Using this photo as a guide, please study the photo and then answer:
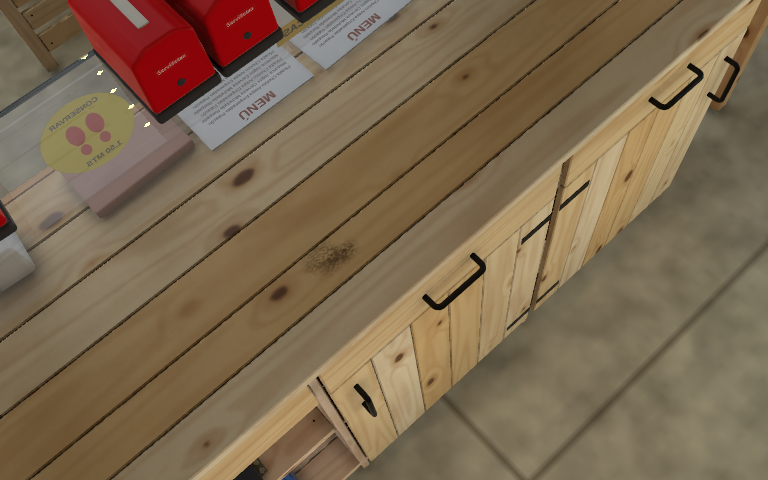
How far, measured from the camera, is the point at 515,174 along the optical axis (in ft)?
4.248

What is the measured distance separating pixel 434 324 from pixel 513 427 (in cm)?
71.0

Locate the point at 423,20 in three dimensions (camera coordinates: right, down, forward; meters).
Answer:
(0.080, -0.443, 1.476)

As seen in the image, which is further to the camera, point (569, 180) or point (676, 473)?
point (676, 473)

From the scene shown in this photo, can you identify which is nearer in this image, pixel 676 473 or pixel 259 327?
pixel 259 327

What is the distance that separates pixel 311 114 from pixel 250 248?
11.66 inches

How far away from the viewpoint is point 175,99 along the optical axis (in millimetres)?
954

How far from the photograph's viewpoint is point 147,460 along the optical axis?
1127mm

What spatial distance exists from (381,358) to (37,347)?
604mm

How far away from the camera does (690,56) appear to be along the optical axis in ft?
4.813

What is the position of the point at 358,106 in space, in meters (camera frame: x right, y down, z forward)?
(-0.049, -0.254, 1.394)

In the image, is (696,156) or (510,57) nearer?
(510,57)

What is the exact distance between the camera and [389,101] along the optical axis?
1.392 meters

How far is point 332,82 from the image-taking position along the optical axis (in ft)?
4.678

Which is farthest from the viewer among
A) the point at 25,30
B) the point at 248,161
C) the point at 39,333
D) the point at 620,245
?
the point at 25,30

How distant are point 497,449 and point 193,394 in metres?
1.110

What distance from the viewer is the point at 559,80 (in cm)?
137.8

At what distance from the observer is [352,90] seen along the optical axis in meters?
1.413

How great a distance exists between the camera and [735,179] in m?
2.333

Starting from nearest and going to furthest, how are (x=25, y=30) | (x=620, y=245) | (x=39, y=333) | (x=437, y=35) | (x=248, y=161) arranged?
1. (x=39, y=333)
2. (x=248, y=161)
3. (x=437, y=35)
4. (x=620, y=245)
5. (x=25, y=30)

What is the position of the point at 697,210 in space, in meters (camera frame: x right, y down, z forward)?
(0.984, -0.093, 2.296)

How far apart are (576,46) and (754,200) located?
121.2cm

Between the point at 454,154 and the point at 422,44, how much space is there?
10.53 inches
